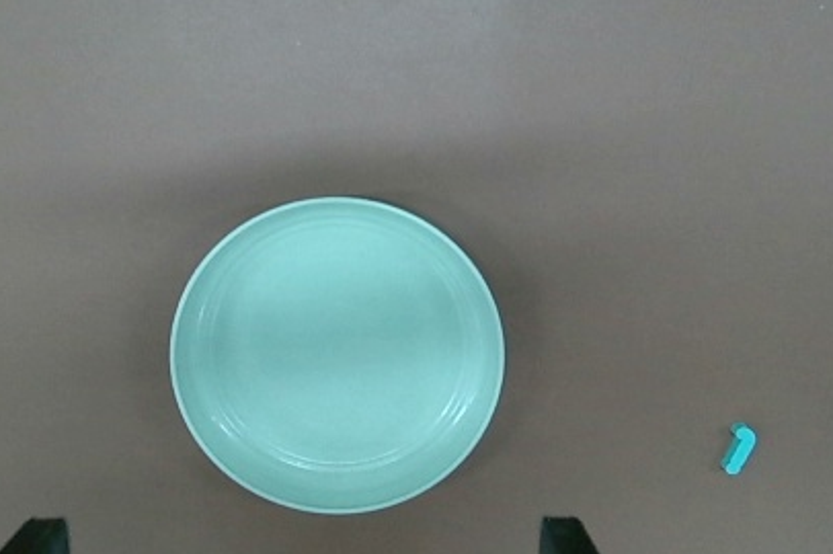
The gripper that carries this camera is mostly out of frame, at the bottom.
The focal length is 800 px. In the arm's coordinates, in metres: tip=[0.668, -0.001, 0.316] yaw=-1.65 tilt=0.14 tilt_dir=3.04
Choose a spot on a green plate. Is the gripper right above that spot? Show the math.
Green plate: pixel (339, 349)
Going straight down, the gripper lands at: (341, 220)
Offset right in the picture ≈ -0.002 m
Offset up in the picture ≈ -0.082 m
Picture right, in the arm's axes = (cos(yaw), sin(yaw)) = (cos(-1.65), sin(-1.65)) = (-0.079, -0.997)
Picture up, in the arm's axes = (-sin(yaw), cos(yaw)) = (0.997, -0.079)
Move = offset right · picture right + offset up · picture up = -0.002 · (-0.079, -0.997) + (-0.082) · (0.997, -0.079) = (-0.082, 0.008) m
New position = tip + move = (0.668, -0.001) + (-0.082, 0.008) = (0.586, 0.007) m
Distance to move = √((-0.082)² + 0.008²) = 0.082 m
Lined up (within 0.02 m)? 0.082 ≥ 0.02, so no
